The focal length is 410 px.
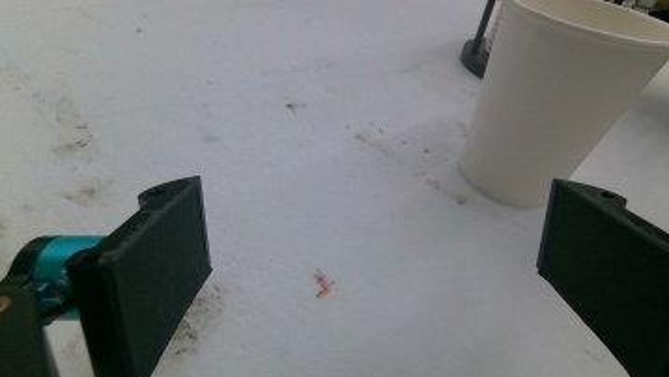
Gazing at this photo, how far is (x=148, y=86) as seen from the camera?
0.251 meters

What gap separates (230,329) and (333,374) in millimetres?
37

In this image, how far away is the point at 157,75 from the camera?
0.264 meters

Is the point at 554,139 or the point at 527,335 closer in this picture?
the point at 527,335

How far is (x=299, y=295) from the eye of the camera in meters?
0.148

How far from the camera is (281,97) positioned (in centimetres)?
26.4

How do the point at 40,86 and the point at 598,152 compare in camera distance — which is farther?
the point at 598,152

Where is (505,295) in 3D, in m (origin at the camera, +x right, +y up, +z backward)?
(0.069, -0.044, -0.163)

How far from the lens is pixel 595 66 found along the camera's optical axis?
154 mm

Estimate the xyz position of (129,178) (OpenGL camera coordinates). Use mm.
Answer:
(-93, 5, -184)

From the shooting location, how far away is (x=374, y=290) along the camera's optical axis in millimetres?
155

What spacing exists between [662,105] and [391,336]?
1.248 ft

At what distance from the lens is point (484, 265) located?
0.570ft

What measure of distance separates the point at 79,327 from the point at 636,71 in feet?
0.685

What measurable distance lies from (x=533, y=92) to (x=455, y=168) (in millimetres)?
67

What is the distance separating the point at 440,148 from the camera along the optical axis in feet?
0.804

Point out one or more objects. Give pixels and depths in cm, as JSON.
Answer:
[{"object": "cup", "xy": [561, 90], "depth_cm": 16.5}]

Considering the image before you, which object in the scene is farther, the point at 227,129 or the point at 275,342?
the point at 227,129
